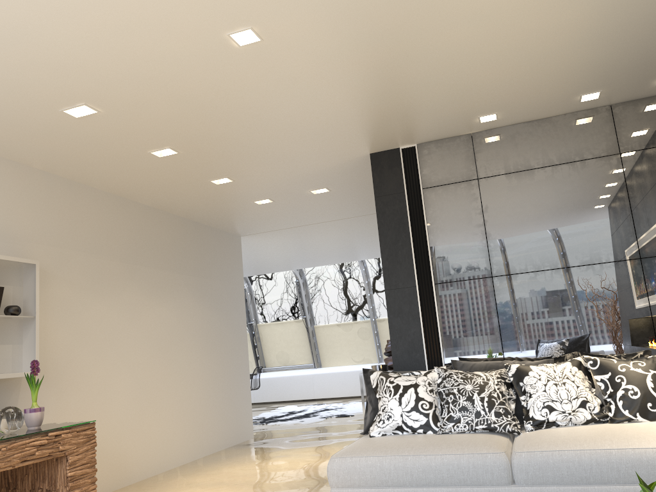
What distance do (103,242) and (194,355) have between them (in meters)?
1.94

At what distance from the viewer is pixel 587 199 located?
4.70 m

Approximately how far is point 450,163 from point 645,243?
1710 millimetres

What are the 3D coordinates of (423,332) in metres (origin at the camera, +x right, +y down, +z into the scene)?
(0.84, 0.76, 4.99)

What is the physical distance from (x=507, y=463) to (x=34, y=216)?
4197mm

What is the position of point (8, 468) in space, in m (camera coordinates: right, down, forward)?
(-1.95, 1.36, 3.46)

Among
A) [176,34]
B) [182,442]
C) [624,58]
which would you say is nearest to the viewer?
[176,34]

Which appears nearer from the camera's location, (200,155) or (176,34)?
(176,34)

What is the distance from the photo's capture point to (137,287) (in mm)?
6059

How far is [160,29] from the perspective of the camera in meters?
3.11

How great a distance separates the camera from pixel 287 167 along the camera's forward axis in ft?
18.3

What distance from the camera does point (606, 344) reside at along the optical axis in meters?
4.51

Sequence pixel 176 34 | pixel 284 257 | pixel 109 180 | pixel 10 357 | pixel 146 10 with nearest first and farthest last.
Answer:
pixel 146 10 → pixel 176 34 → pixel 10 357 → pixel 109 180 → pixel 284 257

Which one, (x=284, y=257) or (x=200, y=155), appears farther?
(x=284, y=257)

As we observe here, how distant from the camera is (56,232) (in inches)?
201

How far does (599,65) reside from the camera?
158 inches

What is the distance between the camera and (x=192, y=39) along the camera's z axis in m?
3.23

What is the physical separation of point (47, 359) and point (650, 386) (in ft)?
15.2

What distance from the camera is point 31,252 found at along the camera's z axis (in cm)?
480

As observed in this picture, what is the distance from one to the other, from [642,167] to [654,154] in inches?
5.3

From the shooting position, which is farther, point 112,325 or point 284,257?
point 284,257

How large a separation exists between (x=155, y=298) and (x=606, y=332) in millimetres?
4519

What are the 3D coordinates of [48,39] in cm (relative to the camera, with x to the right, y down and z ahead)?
(-153, -113, 311)
